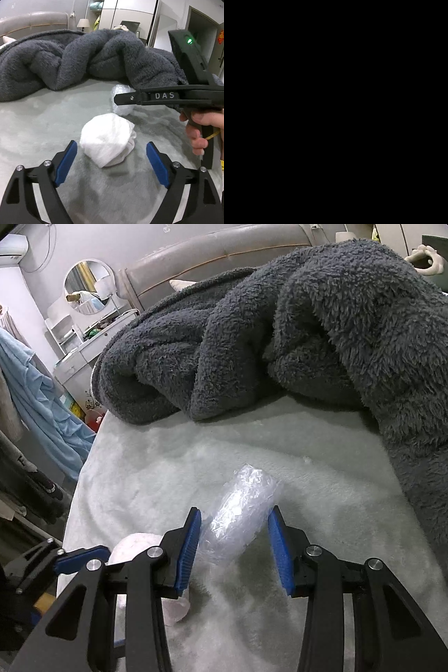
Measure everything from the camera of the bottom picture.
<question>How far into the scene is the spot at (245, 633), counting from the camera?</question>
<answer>9.3 cm.</answer>
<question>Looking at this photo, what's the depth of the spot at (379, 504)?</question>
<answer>11.7 cm.</answer>
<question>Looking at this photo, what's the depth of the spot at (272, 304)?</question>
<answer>14.6 cm.</answer>
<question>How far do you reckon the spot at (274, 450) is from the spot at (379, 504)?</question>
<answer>10.3 cm.</answer>
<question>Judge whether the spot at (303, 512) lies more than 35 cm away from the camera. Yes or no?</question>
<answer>No.</answer>
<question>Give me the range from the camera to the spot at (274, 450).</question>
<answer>18.9 cm.</answer>
